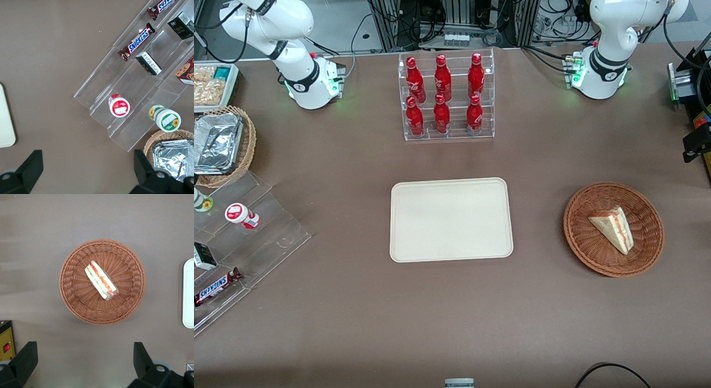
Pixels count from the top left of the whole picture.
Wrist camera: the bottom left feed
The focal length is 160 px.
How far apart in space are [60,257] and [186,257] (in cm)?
45.8

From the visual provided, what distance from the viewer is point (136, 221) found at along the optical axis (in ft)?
1.872

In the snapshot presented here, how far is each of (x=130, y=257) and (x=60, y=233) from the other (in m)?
0.261

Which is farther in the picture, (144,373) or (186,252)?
(186,252)

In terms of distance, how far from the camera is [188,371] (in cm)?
9.8

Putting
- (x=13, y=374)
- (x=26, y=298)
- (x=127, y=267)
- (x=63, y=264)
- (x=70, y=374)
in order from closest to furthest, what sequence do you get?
(x=13, y=374) < (x=63, y=264) < (x=127, y=267) < (x=26, y=298) < (x=70, y=374)

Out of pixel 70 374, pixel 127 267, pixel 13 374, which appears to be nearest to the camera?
pixel 13 374

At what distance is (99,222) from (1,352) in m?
0.568

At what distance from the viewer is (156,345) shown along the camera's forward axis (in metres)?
0.646

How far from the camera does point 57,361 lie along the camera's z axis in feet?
2.196

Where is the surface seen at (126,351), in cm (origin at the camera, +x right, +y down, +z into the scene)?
(11.8, 24.5, 65.4)

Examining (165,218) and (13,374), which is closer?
(13,374)

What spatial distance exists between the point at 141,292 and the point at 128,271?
8.9 cm

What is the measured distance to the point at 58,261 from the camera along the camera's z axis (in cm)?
60.1

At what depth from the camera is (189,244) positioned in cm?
57.8

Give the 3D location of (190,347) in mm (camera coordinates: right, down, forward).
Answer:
(371, 225, 644)

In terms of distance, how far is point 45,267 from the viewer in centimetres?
60.7

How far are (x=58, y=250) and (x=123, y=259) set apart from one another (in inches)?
9.32

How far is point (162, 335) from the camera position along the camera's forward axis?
2.096 feet

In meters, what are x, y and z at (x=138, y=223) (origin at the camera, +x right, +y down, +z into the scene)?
(0.146, -0.237, 0.571)

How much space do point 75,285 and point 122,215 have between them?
0.298 m

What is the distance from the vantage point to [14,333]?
0.654 metres
